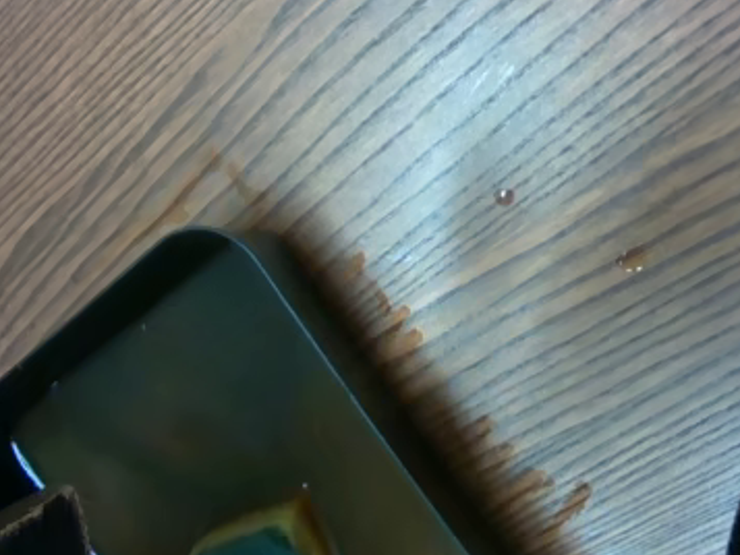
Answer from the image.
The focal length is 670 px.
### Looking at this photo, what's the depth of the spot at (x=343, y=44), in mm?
238

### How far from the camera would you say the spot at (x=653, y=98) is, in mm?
212

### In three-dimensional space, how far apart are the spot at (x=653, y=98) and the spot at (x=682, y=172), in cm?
2.6

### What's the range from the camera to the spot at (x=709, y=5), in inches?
8.0

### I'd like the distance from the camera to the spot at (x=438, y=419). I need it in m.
0.257

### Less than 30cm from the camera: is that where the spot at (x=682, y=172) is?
yes

